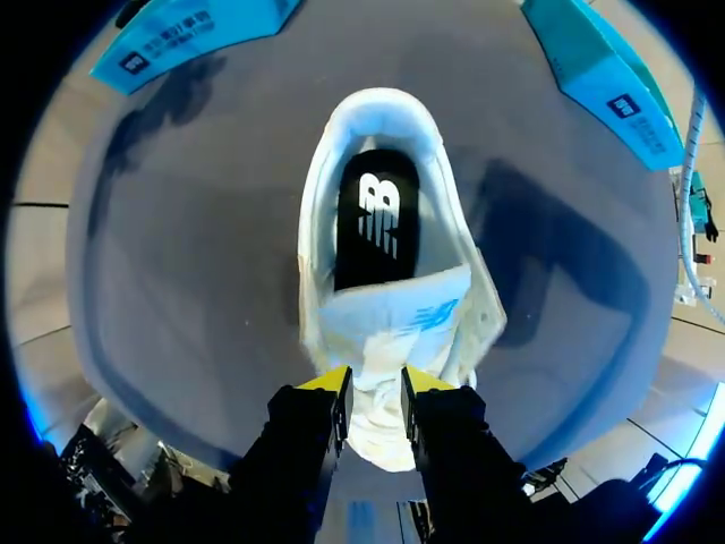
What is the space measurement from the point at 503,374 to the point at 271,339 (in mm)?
247

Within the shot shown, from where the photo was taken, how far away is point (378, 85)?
7.25 inches

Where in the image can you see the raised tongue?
(391, 324)

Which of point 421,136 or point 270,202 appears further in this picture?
point 270,202

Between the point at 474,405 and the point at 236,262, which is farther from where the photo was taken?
the point at 236,262

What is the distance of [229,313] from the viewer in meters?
0.20

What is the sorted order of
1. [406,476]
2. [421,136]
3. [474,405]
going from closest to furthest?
[474,405] < [421,136] < [406,476]

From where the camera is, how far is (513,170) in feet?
0.66

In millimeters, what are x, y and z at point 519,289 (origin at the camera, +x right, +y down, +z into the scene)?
(146, 11, 216)

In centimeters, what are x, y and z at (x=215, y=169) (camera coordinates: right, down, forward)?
(-16.5, -11.1, 18.3)

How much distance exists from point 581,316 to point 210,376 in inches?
18.31

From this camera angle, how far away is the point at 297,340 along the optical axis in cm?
20.7

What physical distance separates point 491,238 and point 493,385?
0.16 m

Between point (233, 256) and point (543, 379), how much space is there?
14.94 inches

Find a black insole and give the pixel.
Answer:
[376, 214]

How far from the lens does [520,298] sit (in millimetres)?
217

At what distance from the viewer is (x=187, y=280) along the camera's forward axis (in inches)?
7.60

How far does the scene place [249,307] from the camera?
20.1 centimetres

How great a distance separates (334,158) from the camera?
109 mm
